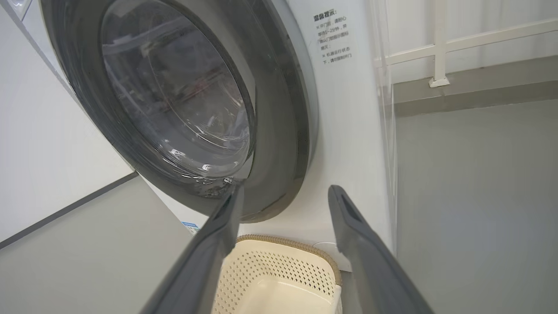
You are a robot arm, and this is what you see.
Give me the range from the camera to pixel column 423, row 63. about 75.5 centimetres
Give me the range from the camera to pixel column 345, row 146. about 26.4 centimetres
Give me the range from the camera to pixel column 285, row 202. about 30.5 centimetres
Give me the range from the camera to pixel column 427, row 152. about 63.9 centimetres
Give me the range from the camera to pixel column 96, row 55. about 32.6 centimetres
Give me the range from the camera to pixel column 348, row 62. about 20.8 centimetres
